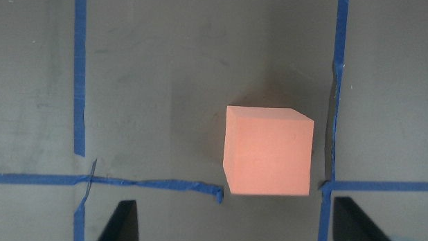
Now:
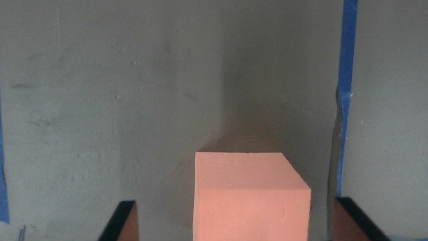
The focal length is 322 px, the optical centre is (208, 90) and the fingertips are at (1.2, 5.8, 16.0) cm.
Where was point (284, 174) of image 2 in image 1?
[295, 115]
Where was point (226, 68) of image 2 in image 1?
[251, 43]
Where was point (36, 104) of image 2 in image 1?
[111, 65]
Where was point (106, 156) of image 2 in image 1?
[160, 107]
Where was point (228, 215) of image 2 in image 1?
[256, 137]
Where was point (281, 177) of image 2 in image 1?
[293, 115]
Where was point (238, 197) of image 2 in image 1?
[263, 124]
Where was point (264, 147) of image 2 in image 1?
[278, 104]
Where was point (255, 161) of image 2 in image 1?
[272, 110]
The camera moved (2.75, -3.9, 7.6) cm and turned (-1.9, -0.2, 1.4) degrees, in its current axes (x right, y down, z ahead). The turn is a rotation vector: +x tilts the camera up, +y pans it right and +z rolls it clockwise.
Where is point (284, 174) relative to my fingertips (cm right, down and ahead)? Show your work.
Match in image 1: (295, 115)
Lens distortion: small
Without the rotation = (295, 115) rotated by (1.9, 0.2, -1.4) degrees = (296, 102)
Shift in y = 102 - 174 = -72 px
Pixels from centre = 102 - 90 = 12 px
Depth = (focal length * move down - pixels from centre * move ahead) / shift = (322 * (-3.9) - 12 * 7.6) / (-72) = (-1255.8 - 91.2) / (-72) = -1347 / (-72) = 18.7 cm
Right of the camera = (x - centre x) * depth / focal length = (284 - 208) * 18.7 / 322 = 4.4 cm
Down from the camera = (y - centre y) * depth / focal length = (174 - 90) * 18.7 / 322 = 4.9 cm
Offset = (right, down, depth) - fingertips = (4.4, 4.9, 18.7) - (1.2, 5.8, 16.0) = (3.2, -0.9, 2.7) cm
Between the fingers? no
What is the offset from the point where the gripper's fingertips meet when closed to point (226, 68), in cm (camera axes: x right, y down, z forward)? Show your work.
Match in image 1: (251, 43)
Lens distortion: small
Without the rotation = (251, 43) rotated by (1.9, 0.2, -1.4) degrees = (251, 31)
Shift in y = 31 - 68 = -37 px
Pixels from centre = 31 - 90 = -59 px
Depth = (focal length * move down - pixels from centre * move ahead) / shift = (322 * (-3.9) - (-59) * 7.6) / (-37) = (-1255.8 - (-448.4)) / (-37) = -807.4 / (-37) = 21.8 cm
Right of the camera = (x - centre x) * depth / focal length = (226 - 208) * 21.8 / 322 = 1.2 cm
Down from the camera = (y - centre y) * depth / focal length = (68 - 90) * 21.8 / 322 = -1.5 cm
Offset = (right, down, depth) - fingertips = (1.2, -1.5, 21.8) - (1.2, 5.8, 16.0) = (0.0, -7.3, 5.8) cm
Between the fingers? no
